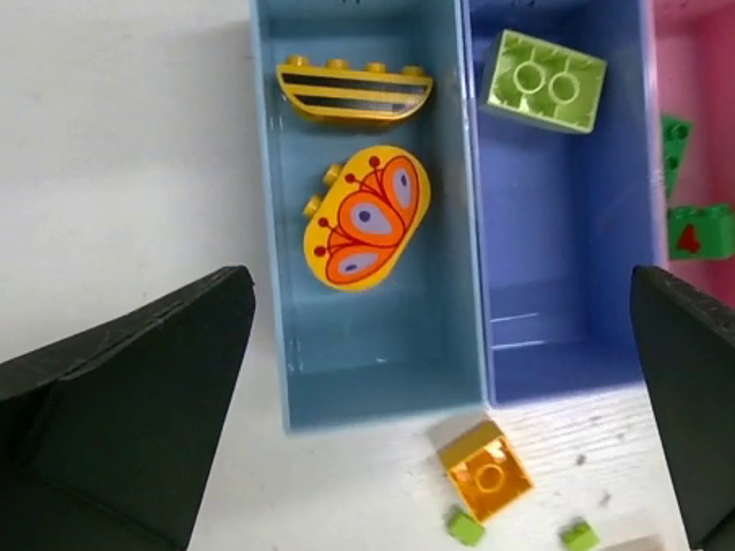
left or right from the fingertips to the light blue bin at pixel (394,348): left
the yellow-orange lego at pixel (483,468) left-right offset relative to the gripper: right: 16 millimeters
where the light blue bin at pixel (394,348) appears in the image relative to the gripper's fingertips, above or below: below
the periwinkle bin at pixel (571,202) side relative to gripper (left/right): right
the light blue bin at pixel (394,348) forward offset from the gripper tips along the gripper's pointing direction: 56 millimeters
